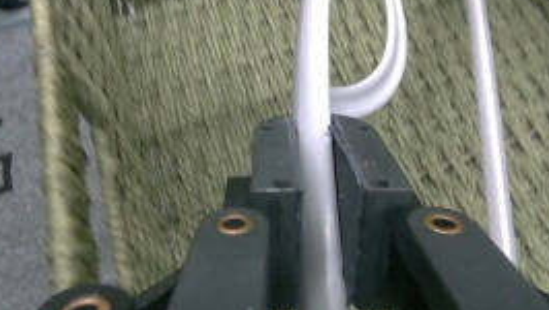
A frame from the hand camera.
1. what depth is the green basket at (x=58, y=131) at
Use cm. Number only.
12.0
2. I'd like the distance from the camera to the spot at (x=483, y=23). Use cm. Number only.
25.2
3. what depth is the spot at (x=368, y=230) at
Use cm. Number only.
8.0
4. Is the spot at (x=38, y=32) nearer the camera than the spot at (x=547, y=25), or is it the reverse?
spot at (x=38, y=32)
